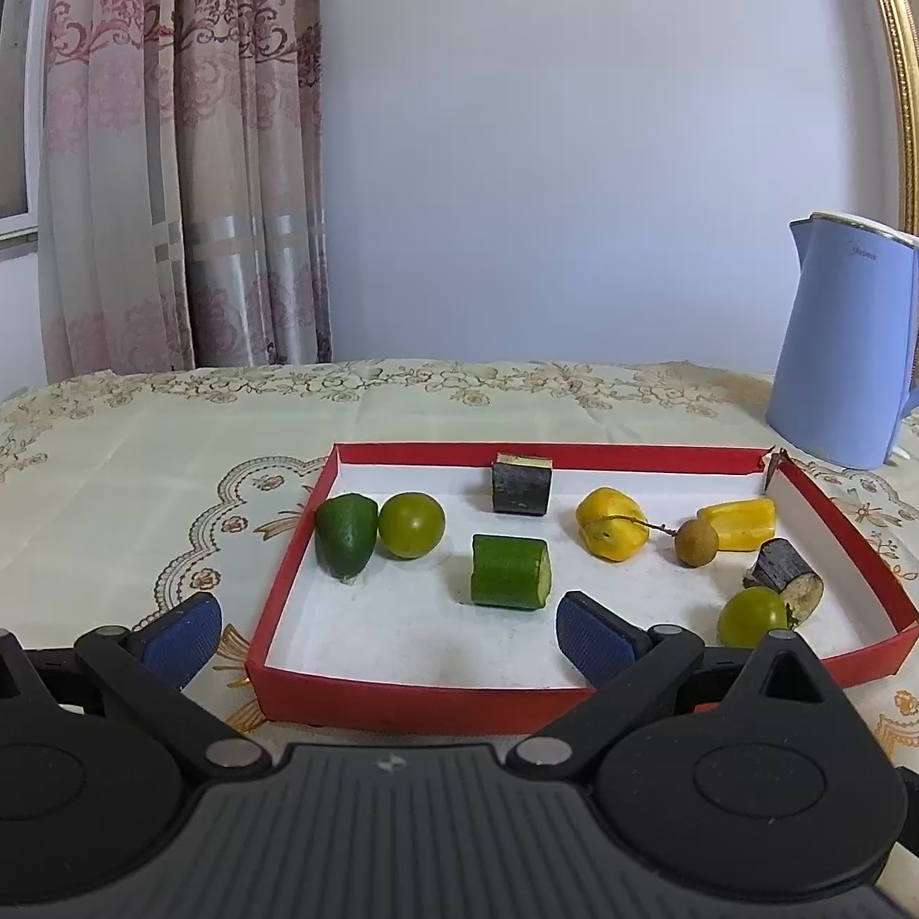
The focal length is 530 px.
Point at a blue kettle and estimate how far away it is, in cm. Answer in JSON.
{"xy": [840, 404], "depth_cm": 35.0}
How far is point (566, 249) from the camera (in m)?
0.98
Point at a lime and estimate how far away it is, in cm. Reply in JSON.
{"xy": [412, 522], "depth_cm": 26.6}
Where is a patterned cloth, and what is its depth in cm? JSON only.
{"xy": [97, 499], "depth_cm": 33.9}
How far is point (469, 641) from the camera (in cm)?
22.5
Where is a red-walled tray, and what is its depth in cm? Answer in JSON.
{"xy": [396, 649], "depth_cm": 22.3}
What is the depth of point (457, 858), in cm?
4.4
